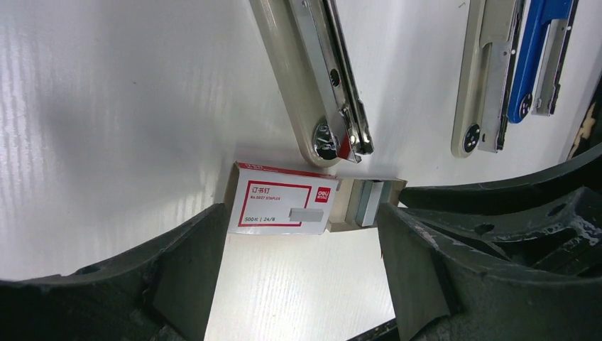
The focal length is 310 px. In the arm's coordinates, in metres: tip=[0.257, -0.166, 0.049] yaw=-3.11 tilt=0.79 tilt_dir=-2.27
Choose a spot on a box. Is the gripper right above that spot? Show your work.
Box: at (279, 200)
Going straight down, the gripper lands at: (273, 191)
Error right in the image ~ 0.004 m
Error up in the image ~ -0.007 m
Image right, in the arm's axes = (cos(yaw), sin(yaw)) = (cos(-3.11), sin(-3.11)) = (-1.000, -0.032)
Image up, in the arm's axes = (-sin(yaw), cos(yaw)) = (0.032, -1.000)
Move = error right * image right + error up * image up = 0.004 * (-1.000, -0.032) + (-0.007) * (0.032, -1.000) = (-0.004, 0.007) m
Target = tip + move = (0.257, -0.166) + (-0.004, 0.007) = (0.253, -0.159) m
Distance to move = sqrt((-0.004)**2 + 0.007**2) = 0.008 m
Lined up (within 0.02 m)? 0.008 < 0.02, so yes
